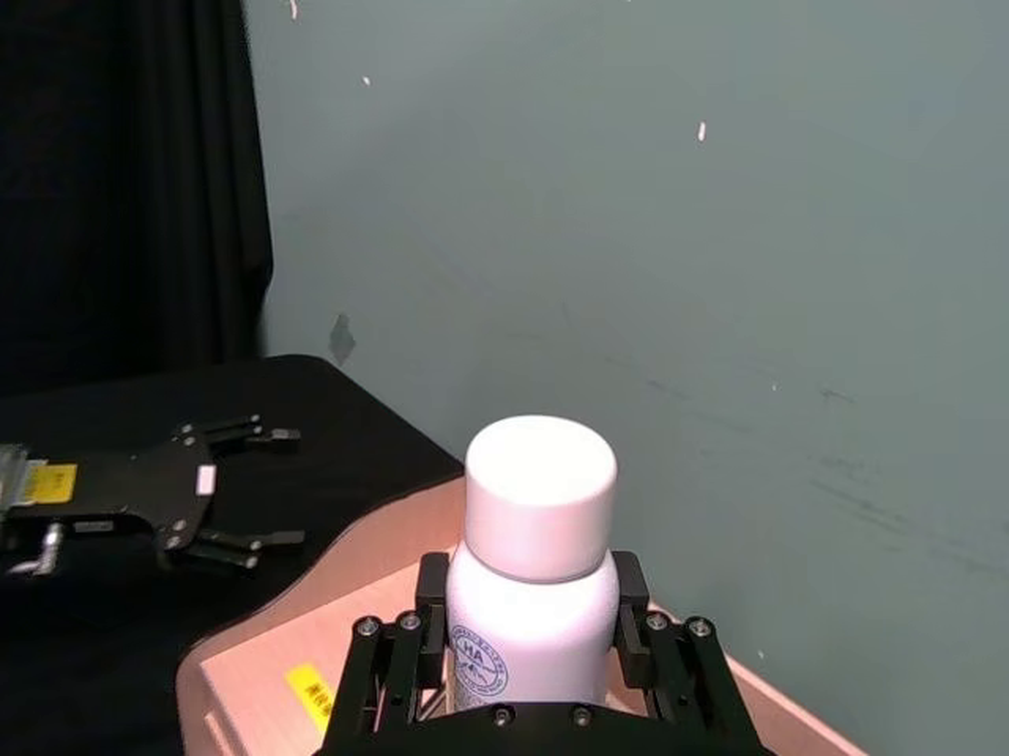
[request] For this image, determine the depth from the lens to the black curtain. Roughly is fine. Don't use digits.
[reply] Ninety-two centimetres
